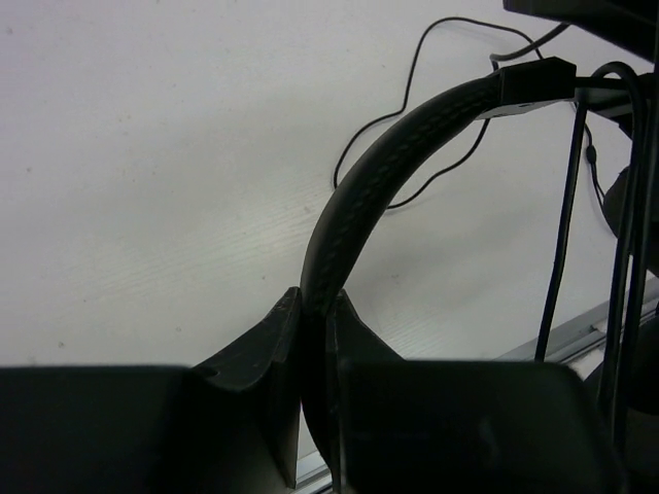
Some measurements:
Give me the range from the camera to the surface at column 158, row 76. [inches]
Approximately 14.9 inches.
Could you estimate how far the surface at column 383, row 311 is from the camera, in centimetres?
About 39.1 centimetres from the camera.
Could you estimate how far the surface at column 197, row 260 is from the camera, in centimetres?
It's 36.2 centimetres away.
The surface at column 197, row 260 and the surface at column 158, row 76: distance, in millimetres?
Straight line: 181 millimetres.
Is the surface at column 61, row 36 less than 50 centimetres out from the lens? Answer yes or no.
yes
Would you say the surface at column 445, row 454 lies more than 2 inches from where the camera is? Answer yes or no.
no
